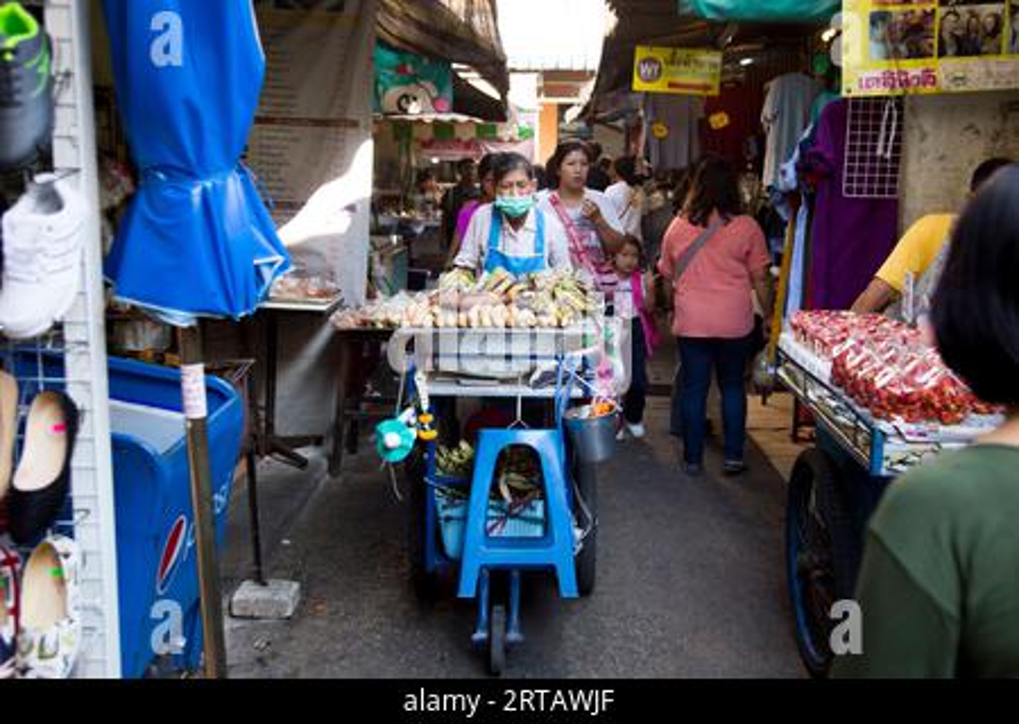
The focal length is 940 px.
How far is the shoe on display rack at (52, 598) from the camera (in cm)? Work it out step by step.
Edges: (52, 536), (48, 678)
Physical size across the line of sight ≈ 36.2 cm
Size in pixels = √((52 - 48)² + (678 - 536)²) = 142 px
Distance = focal length × physical size / size in pixels = 940 × 36.2 / 142 = 239.6 cm
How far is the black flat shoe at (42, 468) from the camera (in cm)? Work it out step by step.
Edges: (62, 391), (25, 545)
Physical size across the line of sight ≈ 39.4 cm
Size in pixels = √((62 - 25)² + (545 - 391)²) = 158 px
Distance = focal length × physical size / size in pixels = 940 × 39.4 / 158 = 234.4 cm
